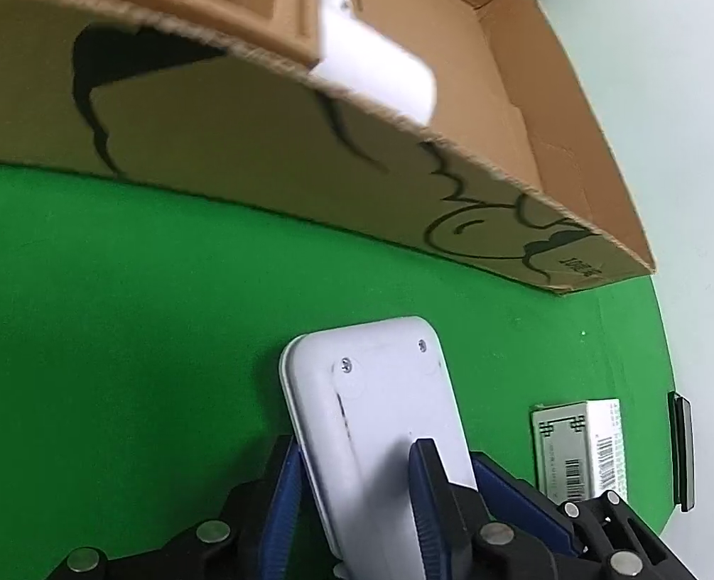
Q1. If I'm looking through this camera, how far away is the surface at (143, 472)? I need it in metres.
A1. The surface at (143, 472) sits about 0.102 metres away.

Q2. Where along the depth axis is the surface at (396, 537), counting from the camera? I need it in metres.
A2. The camera is 0.110 metres from the surface at (396, 537).

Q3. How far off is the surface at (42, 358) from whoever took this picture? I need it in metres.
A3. That's 0.094 metres.

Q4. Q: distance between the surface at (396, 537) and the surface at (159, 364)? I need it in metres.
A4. approx 0.085 metres

